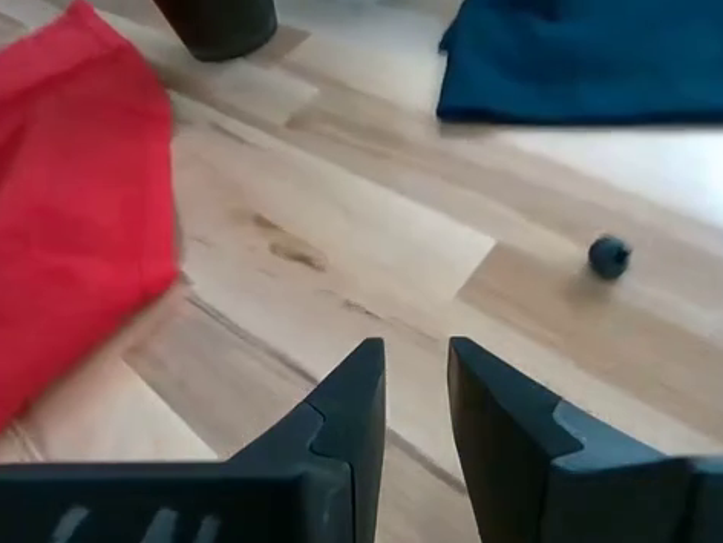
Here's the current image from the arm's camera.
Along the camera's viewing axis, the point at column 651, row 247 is 18.8 cm out.
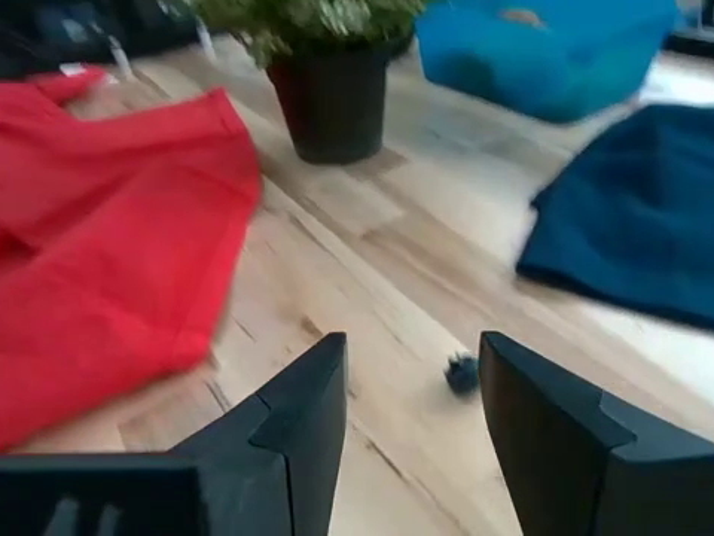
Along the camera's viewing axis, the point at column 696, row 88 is 38.7 cm out.
